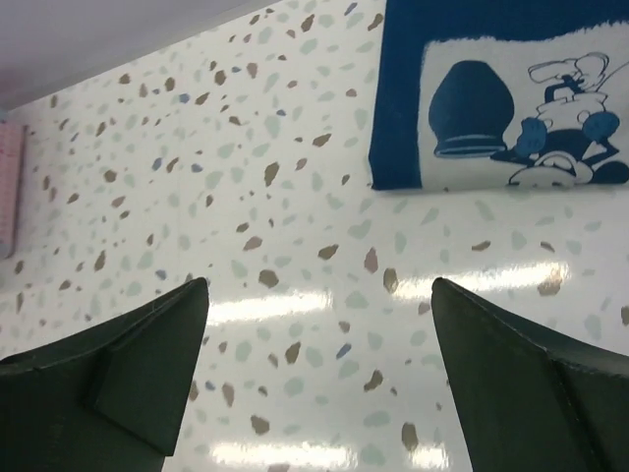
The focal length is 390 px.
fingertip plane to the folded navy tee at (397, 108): 19.2 centimeters
